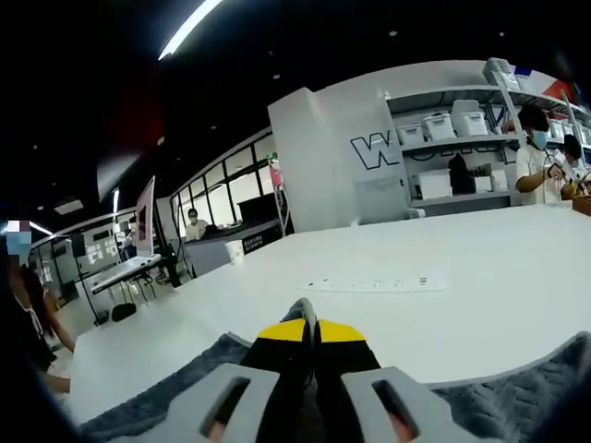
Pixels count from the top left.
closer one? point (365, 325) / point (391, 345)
Point (391, 345)
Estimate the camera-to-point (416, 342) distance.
Approx. 6.6 in
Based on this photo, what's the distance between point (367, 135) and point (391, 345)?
Approx. 102.9 in
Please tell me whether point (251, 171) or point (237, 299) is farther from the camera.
Point (251, 171)
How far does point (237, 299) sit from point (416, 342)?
Approx. 14.3 in
